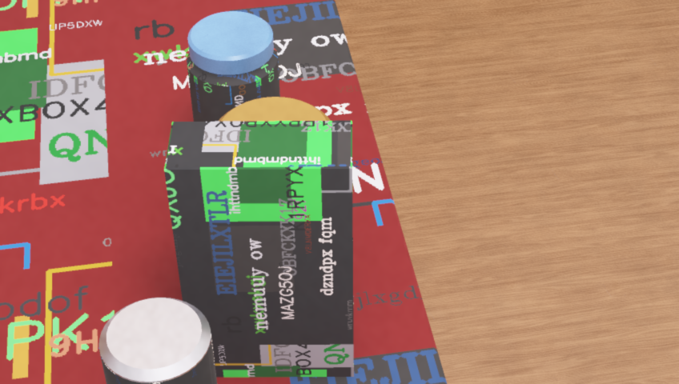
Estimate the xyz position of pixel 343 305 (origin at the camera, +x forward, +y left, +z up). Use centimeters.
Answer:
(70.1, -0.2, -6.3)

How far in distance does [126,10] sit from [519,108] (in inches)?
55.14

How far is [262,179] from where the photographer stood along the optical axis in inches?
25.15

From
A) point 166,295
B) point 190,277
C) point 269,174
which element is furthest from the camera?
point 166,295

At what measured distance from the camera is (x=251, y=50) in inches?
31.41

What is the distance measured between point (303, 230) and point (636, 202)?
157.3 centimetres

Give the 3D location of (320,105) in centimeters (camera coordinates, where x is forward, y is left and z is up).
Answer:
(93.9, 1.4, 6.5)

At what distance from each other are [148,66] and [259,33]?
194mm

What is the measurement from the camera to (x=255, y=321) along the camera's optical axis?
27.97 inches

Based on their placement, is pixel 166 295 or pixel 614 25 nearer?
pixel 166 295

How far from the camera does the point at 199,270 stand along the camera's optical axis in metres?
0.68

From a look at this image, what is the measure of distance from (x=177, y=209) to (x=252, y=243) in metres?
0.04

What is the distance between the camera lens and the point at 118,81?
0.96 m

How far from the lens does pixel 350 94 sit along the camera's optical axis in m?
0.95

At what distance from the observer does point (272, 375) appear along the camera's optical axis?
2.435ft

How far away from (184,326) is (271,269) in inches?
3.80

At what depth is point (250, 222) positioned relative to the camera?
65.9 cm

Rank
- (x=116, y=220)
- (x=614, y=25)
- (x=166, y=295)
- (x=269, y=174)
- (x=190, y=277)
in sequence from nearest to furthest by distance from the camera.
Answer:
(x=269, y=174) < (x=190, y=277) < (x=166, y=295) < (x=116, y=220) < (x=614, y=25)

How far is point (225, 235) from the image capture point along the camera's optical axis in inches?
26.20

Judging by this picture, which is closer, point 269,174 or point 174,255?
point 269,174

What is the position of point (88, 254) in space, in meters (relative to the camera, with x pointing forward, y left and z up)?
(0.824, 0.165, -0.041)

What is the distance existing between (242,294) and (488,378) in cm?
121.6
